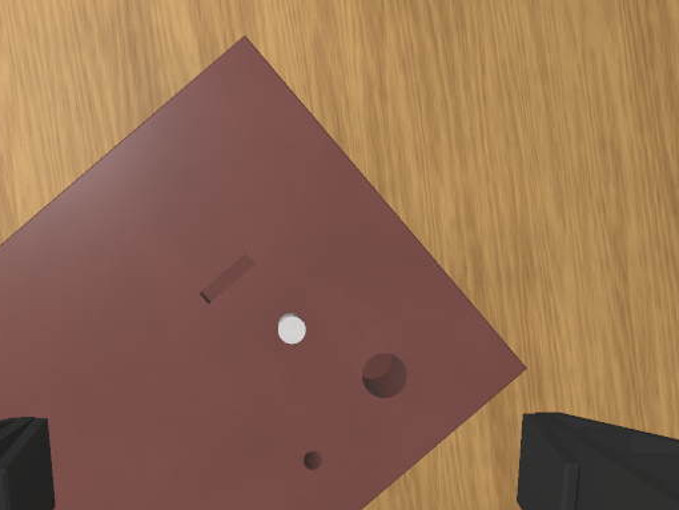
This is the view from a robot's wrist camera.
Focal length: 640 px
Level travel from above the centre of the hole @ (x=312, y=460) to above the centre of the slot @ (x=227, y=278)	0.061 m
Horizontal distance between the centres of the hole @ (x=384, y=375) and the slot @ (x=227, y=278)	0.056 m
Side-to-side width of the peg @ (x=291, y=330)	0.008 m
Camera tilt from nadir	6°
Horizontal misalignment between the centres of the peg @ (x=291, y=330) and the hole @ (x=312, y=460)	0.041 m
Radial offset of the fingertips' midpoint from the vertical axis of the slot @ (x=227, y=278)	0.030 m
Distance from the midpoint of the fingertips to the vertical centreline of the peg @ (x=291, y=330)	0.012 m
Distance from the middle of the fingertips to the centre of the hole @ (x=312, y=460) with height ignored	0.031 m
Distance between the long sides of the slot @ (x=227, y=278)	0.004 m
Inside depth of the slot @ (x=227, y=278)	0.007 m
